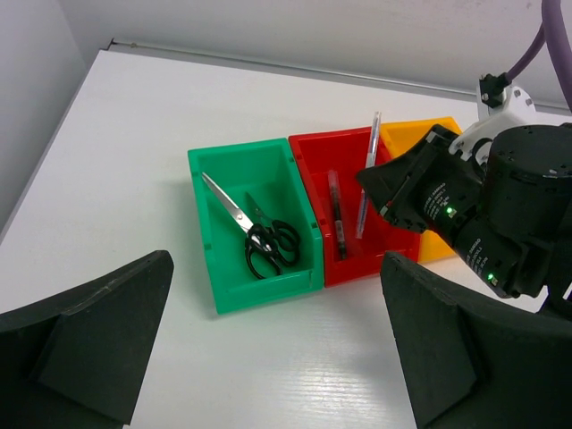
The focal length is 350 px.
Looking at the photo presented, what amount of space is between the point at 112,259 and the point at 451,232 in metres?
0.351

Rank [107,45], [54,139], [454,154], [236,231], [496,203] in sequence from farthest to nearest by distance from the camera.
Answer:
1. [107,45]
2. [54,139]
3. [236,231]
4. [454,154]
5. [496,203]

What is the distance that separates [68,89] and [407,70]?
609 millimetres

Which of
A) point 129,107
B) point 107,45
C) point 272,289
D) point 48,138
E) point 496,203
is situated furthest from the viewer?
point 107,45

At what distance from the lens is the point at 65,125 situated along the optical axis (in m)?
0.474

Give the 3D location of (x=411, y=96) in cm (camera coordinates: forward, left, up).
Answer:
(59.5, -21.1, 20.9)

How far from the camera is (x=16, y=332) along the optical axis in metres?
0.065

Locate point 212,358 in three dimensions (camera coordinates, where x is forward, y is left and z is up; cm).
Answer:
(35.8, 7.8, -14.4)

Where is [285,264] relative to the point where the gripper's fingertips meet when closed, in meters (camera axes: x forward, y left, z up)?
(0.249, -0.002, -0.036)

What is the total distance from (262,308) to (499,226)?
252 mm

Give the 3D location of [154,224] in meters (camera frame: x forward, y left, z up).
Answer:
(0.421, 0.162, -0.007)

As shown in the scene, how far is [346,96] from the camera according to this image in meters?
0.574

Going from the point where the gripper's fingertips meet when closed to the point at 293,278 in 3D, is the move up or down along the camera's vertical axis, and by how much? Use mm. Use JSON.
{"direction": "down", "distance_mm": 45}

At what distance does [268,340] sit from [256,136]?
28.7 cm

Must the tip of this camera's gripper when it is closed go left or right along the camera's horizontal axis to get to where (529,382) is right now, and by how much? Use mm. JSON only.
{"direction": "right", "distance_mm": 48}

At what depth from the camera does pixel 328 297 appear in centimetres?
40.5

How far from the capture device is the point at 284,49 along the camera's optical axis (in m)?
0.614

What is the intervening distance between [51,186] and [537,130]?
496mm

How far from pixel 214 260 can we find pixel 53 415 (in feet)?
0.810

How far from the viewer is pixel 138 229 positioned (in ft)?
1.363

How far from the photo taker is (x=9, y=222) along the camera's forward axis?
1.328ft

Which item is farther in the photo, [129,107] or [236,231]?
[129,107]

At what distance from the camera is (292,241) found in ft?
1.316

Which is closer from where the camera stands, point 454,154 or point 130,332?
point 130,332

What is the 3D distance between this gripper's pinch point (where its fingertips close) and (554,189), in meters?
0.165

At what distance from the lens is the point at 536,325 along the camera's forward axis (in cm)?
6.8

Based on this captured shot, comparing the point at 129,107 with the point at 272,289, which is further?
the point at 129,107
